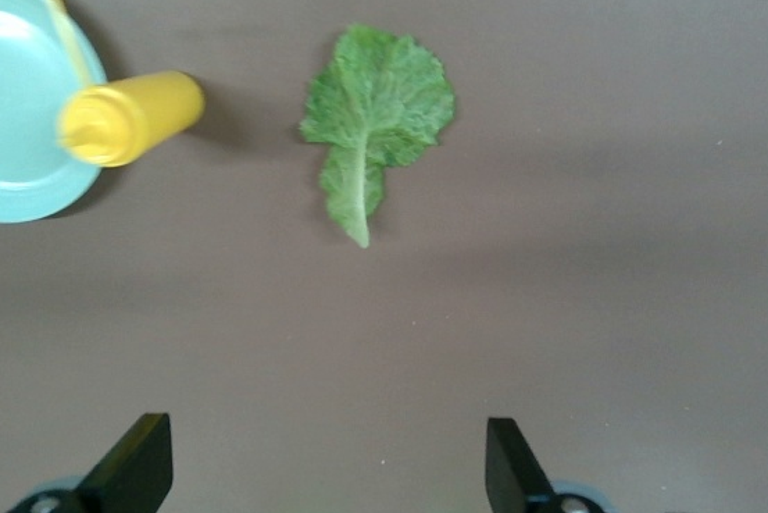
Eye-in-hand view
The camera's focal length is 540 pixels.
In relation to the plate at (0,81), is the lettuce leaf right or left in the image?
A: right
B: left
=> A
Horizontally speaking, does the yellow squeeze bottle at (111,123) need to move left or right to be in the middle of the image?
A: left
B: right
=> B
Will the fingertips go beyond the plate at (0,81) if the gripper is pushed forward 0.5 m?
A: Yes
B: No
=> A
To increase the distance from the plate at (0,81), which vertical direction in the image should the gripper take?
A: down
B: up
=> A
